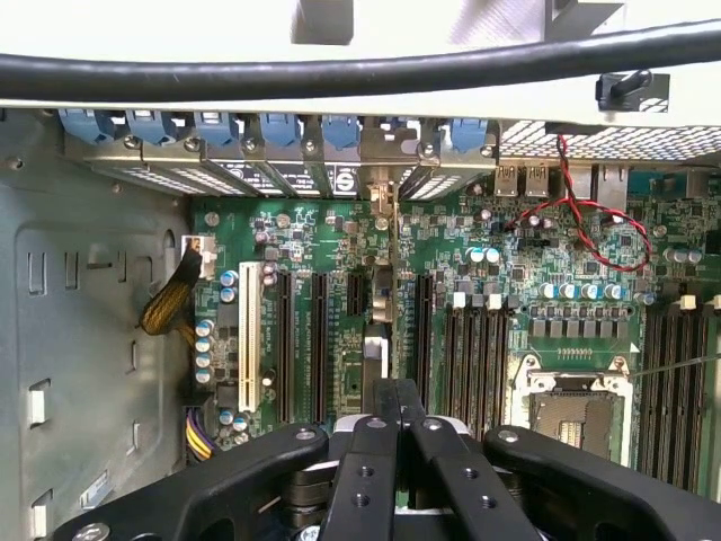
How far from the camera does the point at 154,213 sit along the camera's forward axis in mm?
227

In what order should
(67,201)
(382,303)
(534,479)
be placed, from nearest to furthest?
(534,479) → (67,201) → (382,303)

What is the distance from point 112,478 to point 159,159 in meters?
0.14

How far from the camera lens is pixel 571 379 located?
0.27 meters

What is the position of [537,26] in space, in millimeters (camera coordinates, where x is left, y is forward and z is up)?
(-111, 274, 156)

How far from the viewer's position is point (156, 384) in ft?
0.76

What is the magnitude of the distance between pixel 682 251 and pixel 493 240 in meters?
0.11

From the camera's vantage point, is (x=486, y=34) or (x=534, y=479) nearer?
(x=534, y=479)

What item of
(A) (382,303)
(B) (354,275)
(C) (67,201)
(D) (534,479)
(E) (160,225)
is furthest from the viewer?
(B) (354,275)

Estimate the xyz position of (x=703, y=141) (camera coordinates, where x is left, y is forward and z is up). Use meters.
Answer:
(-0.145, 0.185, 0.057)

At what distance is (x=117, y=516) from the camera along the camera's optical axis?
2.92 inches

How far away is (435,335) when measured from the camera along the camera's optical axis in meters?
0.27

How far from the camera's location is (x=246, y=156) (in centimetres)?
15.3

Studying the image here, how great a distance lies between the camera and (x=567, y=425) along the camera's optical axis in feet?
0.89

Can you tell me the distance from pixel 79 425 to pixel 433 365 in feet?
0.60

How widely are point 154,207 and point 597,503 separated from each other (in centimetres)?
22.1

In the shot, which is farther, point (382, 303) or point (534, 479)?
point (382, 303)

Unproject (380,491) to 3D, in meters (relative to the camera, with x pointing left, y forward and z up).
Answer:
(-0.004, 0.080, -0.039)

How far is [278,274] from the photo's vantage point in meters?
0.26

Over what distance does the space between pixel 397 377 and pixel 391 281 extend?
0.09 metres

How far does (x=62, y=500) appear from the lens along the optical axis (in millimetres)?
157

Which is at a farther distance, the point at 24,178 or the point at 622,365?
the point at 622,365

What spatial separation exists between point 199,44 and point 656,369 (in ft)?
0.89
